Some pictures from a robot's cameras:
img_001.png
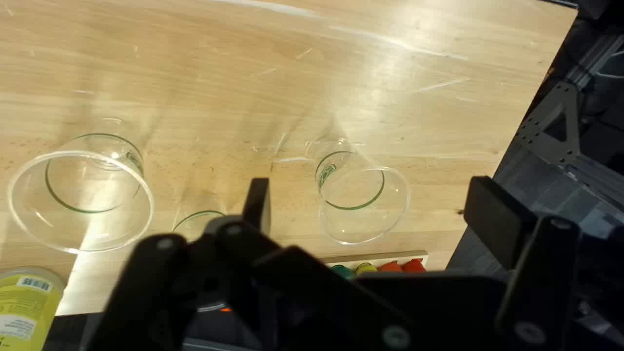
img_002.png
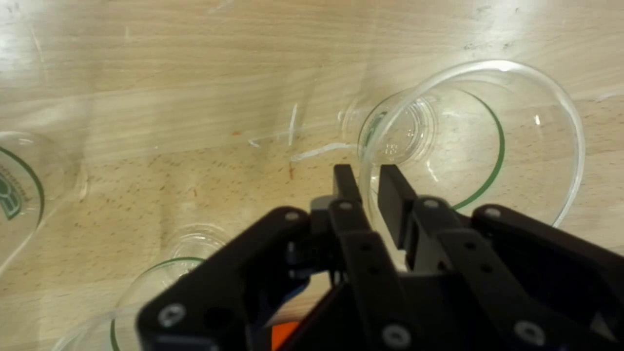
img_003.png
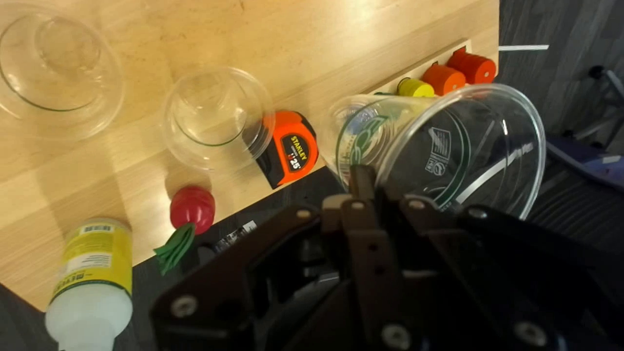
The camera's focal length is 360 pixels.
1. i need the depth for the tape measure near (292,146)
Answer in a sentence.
That's 40.7 centimetres.
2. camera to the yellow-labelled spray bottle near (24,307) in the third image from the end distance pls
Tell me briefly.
Approximately 36.1 centimetres.
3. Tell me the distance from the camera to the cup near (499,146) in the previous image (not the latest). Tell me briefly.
Close to 27.5 centimetres.
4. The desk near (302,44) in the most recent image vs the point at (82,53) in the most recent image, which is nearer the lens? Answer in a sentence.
The point at (82,53) in the most recent image is closer to the camera.
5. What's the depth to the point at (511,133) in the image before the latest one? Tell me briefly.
27.2 centimetres or so.
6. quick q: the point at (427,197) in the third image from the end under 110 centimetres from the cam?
yes
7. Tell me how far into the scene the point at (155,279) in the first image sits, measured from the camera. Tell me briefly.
8.7 centimetres, roughly.
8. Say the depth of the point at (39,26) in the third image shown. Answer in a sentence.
That's 31.7 centimetres.
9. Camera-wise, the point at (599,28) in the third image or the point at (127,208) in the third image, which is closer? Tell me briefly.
Looks like the point at (127,208) in the third image.
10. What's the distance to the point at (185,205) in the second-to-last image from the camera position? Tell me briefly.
Roughly 25.5 centimetres from the viewpoint.
